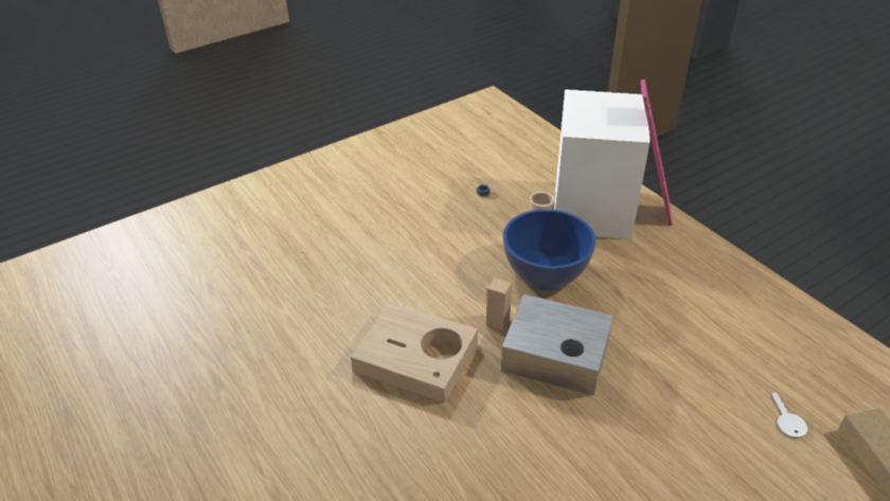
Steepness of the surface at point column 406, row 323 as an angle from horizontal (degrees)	0
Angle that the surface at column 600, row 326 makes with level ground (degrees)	0
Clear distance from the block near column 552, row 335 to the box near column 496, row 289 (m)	0.012
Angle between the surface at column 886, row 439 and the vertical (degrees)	90
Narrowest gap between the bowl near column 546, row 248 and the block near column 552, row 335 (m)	0.031
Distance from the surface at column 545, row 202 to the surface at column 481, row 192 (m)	0.086
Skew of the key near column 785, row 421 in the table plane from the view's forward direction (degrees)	23
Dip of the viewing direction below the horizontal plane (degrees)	41
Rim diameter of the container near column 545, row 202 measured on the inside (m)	0.027
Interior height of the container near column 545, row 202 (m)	0.014
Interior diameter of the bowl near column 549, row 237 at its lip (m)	0.099
